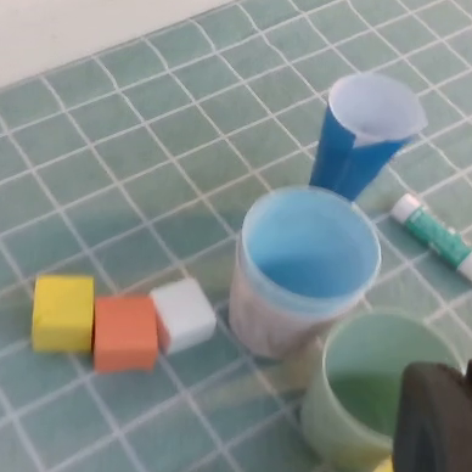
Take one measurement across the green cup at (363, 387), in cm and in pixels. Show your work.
Real span ≈ 9.5 cm
Edges: (314, 447), (418, 322)
Span in pixels = √((418 - 314)² + (447 - 322)²) = 163 px
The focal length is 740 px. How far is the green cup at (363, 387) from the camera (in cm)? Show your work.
Depth = focal length × real span / span in pixels = 740 × 9.5 / 163 = 43.1 cm
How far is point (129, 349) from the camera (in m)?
0.428
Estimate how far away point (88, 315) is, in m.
0.435
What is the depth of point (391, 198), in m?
0.569
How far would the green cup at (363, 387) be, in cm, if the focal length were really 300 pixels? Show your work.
Depth = focal length × real span / span in pixels = 300 × 9.5 / 163 = 17.5 cm
